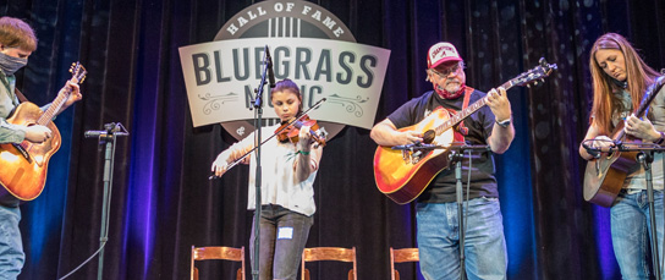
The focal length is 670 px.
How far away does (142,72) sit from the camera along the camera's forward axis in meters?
6.09

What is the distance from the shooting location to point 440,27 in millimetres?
6212

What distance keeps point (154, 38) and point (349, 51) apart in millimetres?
1797

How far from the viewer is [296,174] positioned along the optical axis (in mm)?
4101

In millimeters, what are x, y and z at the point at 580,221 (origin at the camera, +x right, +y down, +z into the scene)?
(2125, 705, 5860)

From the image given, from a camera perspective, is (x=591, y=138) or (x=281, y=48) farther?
(x=281, y=48)

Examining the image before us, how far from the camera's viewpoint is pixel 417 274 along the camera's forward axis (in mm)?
5823

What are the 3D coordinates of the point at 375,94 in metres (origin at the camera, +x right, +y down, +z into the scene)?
(0.39, -0.41, 6.10)

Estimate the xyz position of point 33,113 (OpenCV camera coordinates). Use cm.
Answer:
(-175, -16, 387)

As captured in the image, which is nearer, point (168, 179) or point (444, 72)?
point (444, 72)

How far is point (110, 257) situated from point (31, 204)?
0.88 m

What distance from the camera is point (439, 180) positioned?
3.59 m

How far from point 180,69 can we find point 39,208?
174 cm

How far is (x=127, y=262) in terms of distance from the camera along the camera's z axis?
569cm

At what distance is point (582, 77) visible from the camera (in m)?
6.13

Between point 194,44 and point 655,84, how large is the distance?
3982mm

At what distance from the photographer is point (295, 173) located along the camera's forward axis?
4.11 metres

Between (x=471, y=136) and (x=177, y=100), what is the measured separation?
3.24 m

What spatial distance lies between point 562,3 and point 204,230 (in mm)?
3868

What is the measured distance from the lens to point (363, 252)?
5.86 meters

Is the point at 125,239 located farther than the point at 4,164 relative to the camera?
Yes
